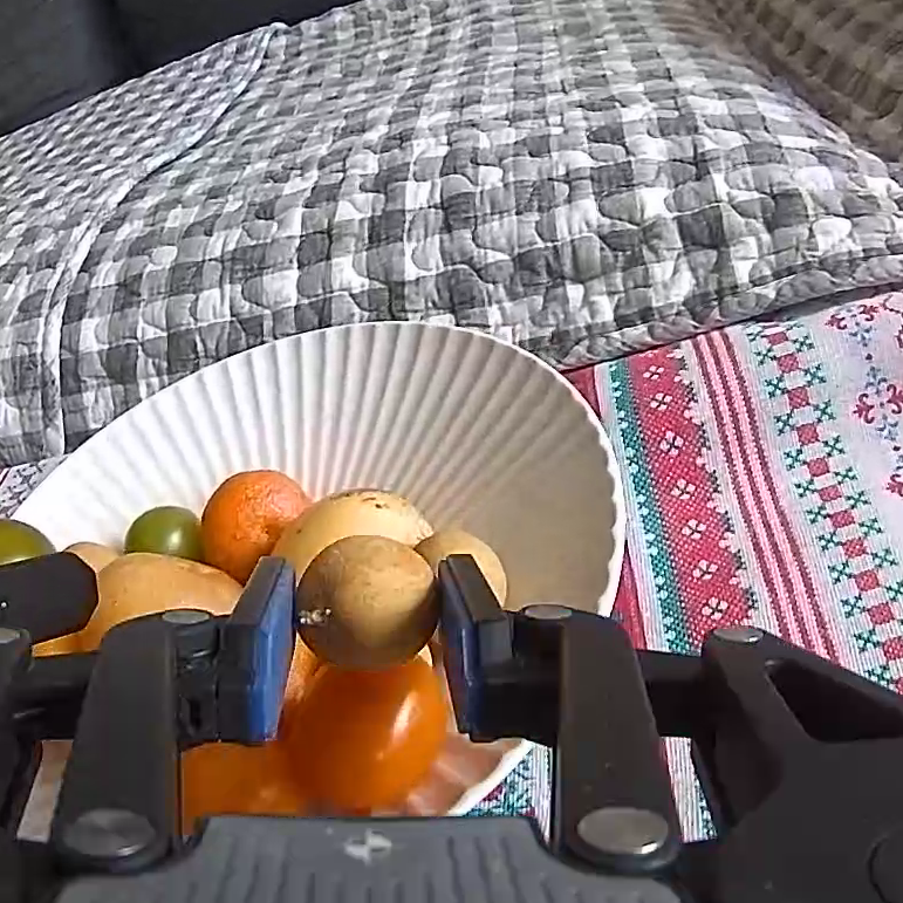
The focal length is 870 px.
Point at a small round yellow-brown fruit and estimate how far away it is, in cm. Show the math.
Location: (368, 592)
Edge pixels: (367, 535), (367, 668)
Span in pixels = 668 - 535 = 133 px
Actual span ≈ 2.1 cm
Depth = focal length · actual span / span in pixels = 870 · 2.1 / 133 = 13.7 cm
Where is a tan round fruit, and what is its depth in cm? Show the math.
Location: (361, 512)
Edge pixels: (275, 547), (415, 509)
Span in pixels = √((415 - 275)² + (547 - 509)²) = 145 px
Actual span ≈ 3.7 cm
Depth = focal length · actual span / span in pixels = 870 · 3.7 / 145 = 22.2 cm
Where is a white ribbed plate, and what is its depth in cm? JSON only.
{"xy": [445, 417], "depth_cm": 26.5}
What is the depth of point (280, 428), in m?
0.30
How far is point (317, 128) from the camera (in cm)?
43.9
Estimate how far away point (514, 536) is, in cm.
22.1
